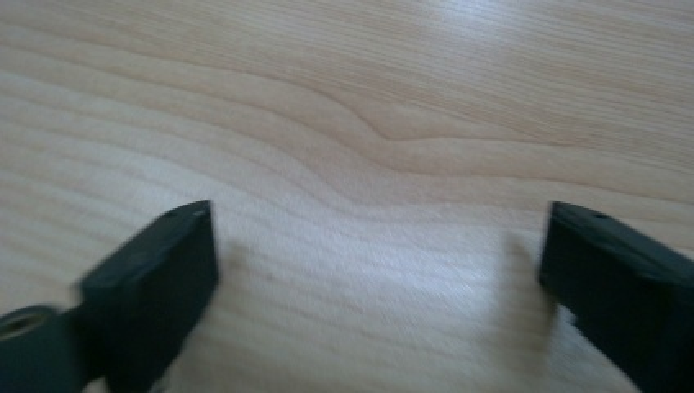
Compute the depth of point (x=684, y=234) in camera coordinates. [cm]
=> 10.4 centimeters
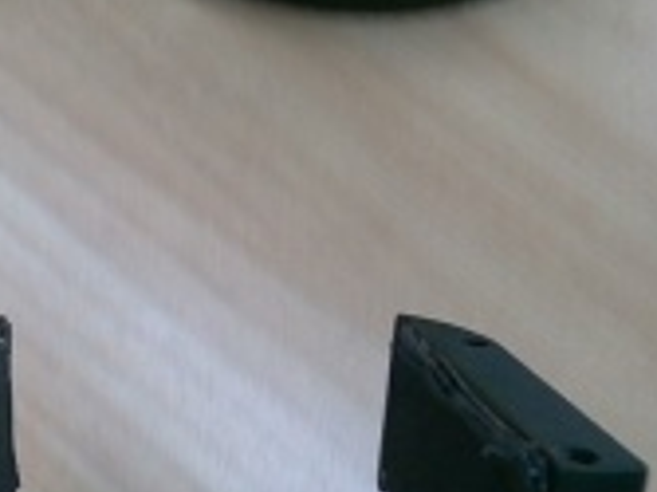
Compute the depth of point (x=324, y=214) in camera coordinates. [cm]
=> 19.5 centimeters
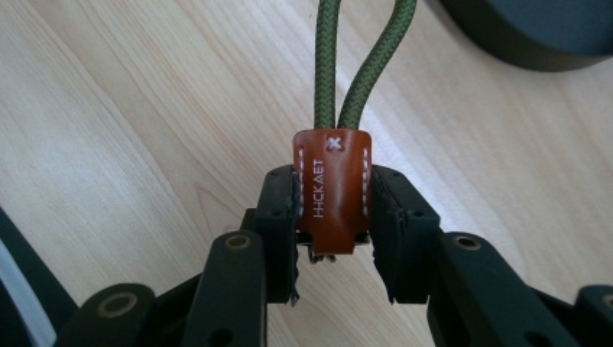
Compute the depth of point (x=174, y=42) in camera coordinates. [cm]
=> 18.5 centimeters
